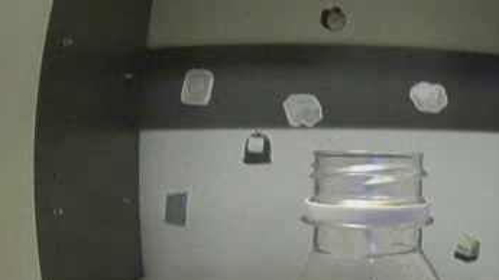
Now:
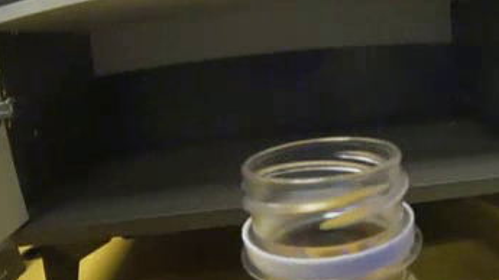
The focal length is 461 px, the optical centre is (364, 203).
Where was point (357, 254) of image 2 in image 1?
moved
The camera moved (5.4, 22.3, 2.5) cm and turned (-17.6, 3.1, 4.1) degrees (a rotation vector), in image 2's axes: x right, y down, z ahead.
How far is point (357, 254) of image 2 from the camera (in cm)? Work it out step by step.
In image 1: it moved, so can't triangulate
Depth ≈ 8.9 cm
